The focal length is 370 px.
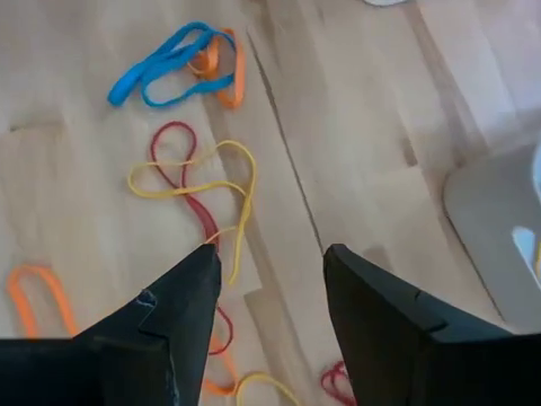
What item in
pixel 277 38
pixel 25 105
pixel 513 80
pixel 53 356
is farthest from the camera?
pixel 513 80

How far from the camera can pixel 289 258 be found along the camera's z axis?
24.1 cm

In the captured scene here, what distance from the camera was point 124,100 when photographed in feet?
0.760

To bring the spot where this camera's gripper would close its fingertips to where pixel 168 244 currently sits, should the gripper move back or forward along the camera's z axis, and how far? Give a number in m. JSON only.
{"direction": "forward", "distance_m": 0.118}

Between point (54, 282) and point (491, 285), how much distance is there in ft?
0.923

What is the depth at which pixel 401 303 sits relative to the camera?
72mm

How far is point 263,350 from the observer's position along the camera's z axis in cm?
23.2

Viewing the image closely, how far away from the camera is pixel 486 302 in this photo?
10.33 inches

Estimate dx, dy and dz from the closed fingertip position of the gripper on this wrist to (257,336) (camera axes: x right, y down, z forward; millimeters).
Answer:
(-11, 66, 122)

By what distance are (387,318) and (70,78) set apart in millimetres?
239

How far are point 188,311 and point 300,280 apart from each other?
0.586ft

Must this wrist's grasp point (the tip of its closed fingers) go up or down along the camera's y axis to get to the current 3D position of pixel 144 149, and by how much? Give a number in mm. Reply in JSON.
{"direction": "up", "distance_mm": 52}

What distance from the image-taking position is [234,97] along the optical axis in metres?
0.238

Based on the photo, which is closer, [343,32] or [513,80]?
[343,32]

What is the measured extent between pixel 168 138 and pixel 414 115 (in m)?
0.172

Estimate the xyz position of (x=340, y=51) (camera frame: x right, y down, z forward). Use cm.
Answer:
(4.9, -10.7, 26.2)

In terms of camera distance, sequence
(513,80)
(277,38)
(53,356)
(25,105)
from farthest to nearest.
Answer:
(513,80), (277,38), (25,105), (53,356)

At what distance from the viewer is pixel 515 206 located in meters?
0.198

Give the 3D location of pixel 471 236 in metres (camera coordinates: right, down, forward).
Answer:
(0.130, 0.021, 0.247)

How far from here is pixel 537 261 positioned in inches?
10.59

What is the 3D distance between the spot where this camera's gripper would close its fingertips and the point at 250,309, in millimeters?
134

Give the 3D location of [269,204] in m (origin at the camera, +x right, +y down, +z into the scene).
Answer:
(-0.001, 0.001, 0.242)

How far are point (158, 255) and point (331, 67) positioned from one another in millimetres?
174

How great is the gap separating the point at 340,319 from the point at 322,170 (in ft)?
0.542

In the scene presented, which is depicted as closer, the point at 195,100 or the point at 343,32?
the point at 195,100

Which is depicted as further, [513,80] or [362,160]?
[513,80]

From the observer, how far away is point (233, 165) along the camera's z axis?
0.788ft
